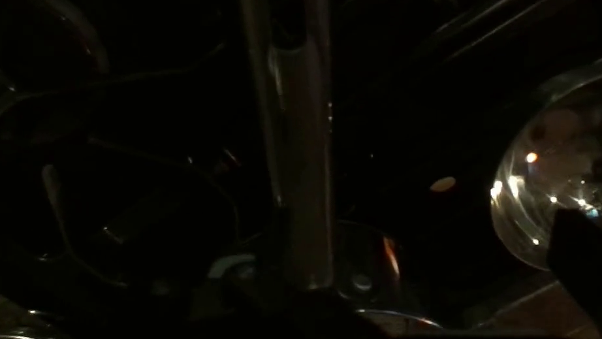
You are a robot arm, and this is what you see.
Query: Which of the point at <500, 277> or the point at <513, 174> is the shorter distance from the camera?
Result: the point at <513, 174>
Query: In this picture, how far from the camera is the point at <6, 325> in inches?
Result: 16.6 inches
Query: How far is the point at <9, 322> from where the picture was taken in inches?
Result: 16.6 inches
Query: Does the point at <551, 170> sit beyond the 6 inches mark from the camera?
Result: yep
